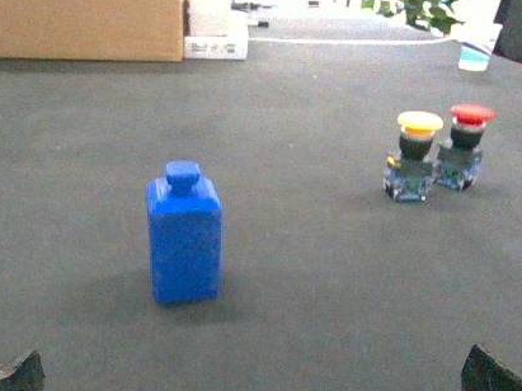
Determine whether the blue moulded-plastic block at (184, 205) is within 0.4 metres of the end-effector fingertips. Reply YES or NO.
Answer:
YES
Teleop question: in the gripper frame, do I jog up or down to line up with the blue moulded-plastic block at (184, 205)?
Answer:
down
